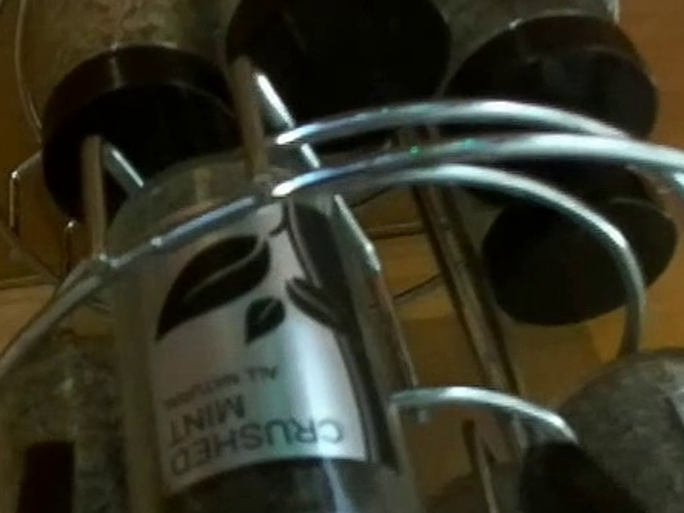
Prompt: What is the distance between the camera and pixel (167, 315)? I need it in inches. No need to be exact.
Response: 7in.

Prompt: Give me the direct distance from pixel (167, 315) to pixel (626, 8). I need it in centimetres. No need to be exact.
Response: 23cm.

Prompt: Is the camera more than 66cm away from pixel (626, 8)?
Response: No.

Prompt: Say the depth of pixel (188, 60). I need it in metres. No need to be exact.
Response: 0.23m.

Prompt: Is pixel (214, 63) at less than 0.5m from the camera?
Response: Yes.

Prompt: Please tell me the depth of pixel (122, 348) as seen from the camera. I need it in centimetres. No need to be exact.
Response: 18cm.

